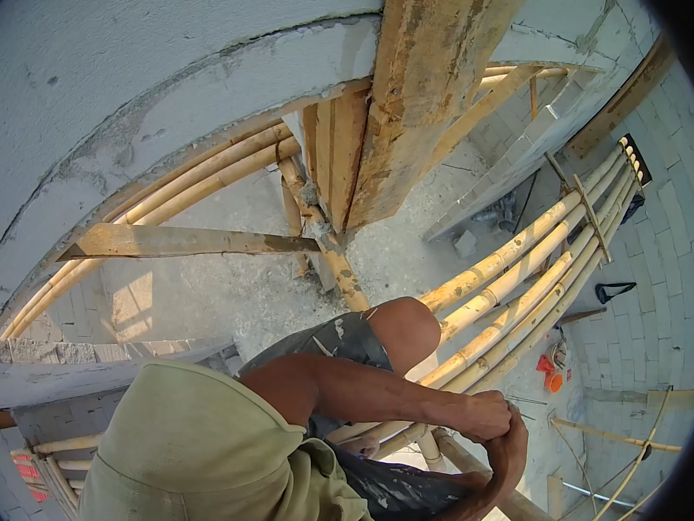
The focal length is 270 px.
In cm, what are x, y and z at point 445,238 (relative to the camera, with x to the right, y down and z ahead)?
(96.5, -20.8, 247.8)

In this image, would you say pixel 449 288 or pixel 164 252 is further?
pixel 449 288

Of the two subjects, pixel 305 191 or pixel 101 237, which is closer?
pixel 101 237

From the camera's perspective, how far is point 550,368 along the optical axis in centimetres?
218.5

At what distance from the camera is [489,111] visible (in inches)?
20.91

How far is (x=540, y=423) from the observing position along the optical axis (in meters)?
1.996

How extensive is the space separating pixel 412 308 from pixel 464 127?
0.533 metres

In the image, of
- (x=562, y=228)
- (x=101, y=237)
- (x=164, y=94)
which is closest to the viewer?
(x=164, y=94)

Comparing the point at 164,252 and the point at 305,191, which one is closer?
the point at 164,252

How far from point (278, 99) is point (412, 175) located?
1.352 ft

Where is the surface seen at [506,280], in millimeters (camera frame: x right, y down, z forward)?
(510, 63, 740)

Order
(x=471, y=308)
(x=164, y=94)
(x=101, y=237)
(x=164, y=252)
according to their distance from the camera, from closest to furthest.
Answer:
(x=164, y=94)
(x=101, y=237)
(x=164, y=252)
(x=471, y=308)

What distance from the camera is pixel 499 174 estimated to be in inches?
48.65

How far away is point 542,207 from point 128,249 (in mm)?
3085

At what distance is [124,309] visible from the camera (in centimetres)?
207.8

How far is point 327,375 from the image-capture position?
0.987 ft

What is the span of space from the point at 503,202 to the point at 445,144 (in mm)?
2527

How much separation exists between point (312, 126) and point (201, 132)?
0.313 meters

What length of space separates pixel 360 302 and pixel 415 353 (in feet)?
1.263

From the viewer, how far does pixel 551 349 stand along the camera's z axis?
2.173m

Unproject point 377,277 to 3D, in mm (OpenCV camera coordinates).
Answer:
(273, 151, 2373)

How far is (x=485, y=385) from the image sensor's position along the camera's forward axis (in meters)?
0.669

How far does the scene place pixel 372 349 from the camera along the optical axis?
345 mm
